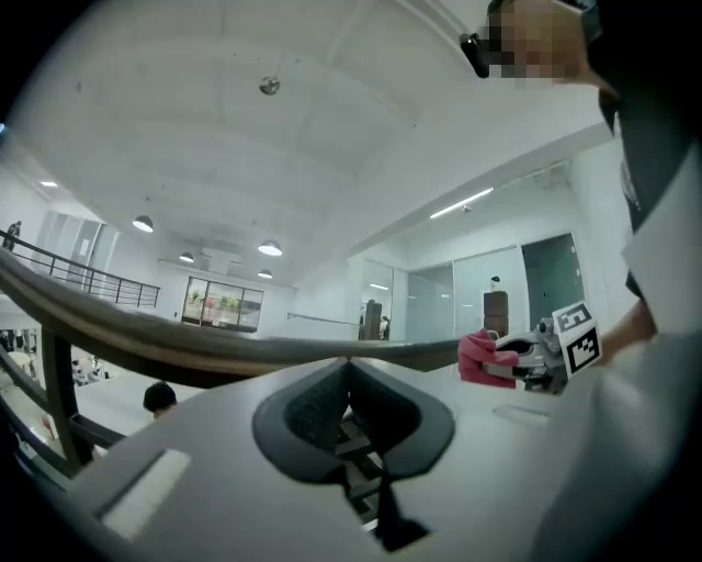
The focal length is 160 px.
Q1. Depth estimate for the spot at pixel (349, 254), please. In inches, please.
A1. I'd estimate 107.5 in.

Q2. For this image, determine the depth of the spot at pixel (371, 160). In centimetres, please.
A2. Around 238.7 cm.

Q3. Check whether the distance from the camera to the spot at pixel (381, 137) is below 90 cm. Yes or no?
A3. No.

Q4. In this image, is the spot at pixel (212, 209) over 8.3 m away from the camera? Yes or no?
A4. No.

